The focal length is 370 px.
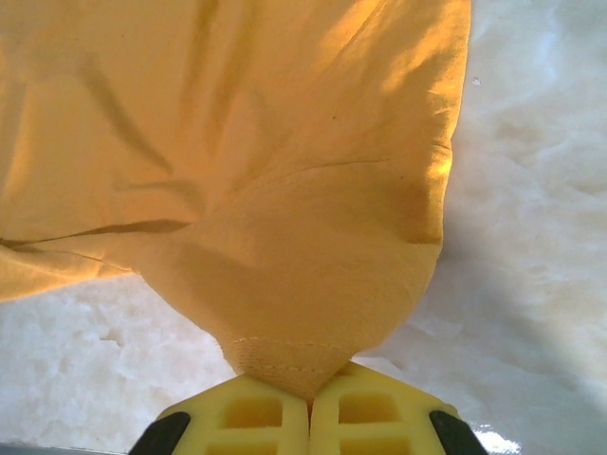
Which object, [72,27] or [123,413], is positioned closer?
[123,413]

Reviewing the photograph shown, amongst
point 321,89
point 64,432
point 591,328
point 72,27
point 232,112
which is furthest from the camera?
point 72,27

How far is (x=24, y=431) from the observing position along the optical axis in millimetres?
321

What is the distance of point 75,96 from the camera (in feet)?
1.113

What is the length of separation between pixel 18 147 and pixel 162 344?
26.4 centimetres

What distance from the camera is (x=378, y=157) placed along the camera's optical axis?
0.709 ft

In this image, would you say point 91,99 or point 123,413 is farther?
point 91,99

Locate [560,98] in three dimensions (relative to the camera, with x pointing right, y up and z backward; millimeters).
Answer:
(129, 67, -186)

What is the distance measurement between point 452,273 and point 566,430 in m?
0.084

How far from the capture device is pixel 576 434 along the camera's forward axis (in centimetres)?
16.6

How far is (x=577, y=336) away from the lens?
0.558 ft

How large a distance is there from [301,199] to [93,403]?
23.7 cm

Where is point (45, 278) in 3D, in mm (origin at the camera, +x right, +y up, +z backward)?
(-227, -41, -324)

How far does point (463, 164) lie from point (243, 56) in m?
0.172

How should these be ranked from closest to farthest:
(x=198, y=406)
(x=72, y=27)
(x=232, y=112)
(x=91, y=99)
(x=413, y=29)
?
(x=198, y=406)
(x=413, y=29)
(x=232, y=112)
(x=91, y=99)
(x=72, y=27)

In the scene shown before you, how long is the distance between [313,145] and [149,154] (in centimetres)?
14.2

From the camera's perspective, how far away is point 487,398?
182 millimetres

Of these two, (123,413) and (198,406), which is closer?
(198,406)

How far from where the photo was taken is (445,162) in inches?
7.94

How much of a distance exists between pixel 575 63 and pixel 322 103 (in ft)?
0.442

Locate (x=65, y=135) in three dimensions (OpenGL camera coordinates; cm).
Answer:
(-22.0, 8.9, -34.1)

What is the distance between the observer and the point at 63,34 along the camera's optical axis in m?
0.371

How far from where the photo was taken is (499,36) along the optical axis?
0.202 meters
